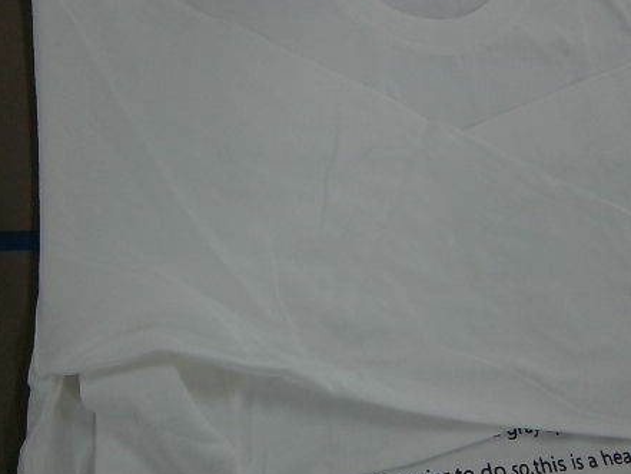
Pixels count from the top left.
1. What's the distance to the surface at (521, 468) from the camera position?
I'd estimate 393 mm.
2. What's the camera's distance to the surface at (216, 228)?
That's 359 mm.
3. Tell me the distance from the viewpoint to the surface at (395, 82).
That's 420 mm.
